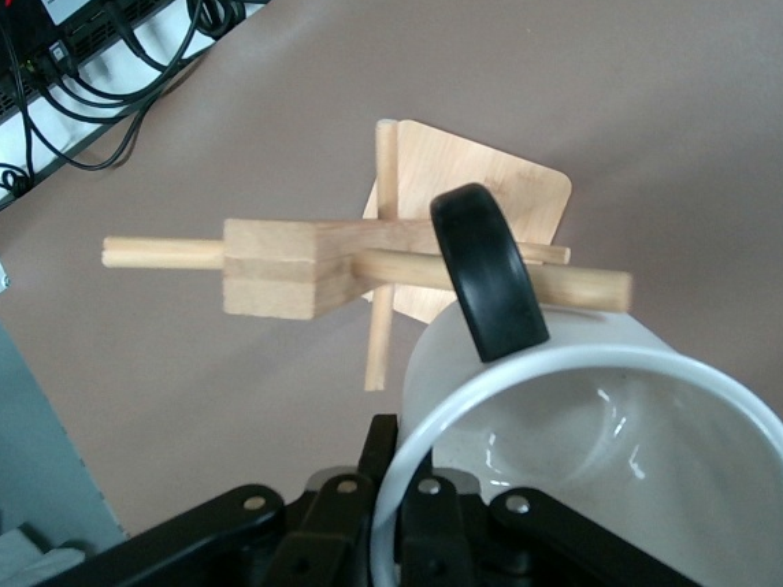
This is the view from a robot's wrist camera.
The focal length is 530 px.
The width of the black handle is 1.5 cm.
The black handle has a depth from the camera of 11.0 cm.
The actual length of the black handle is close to 3.7 cm.
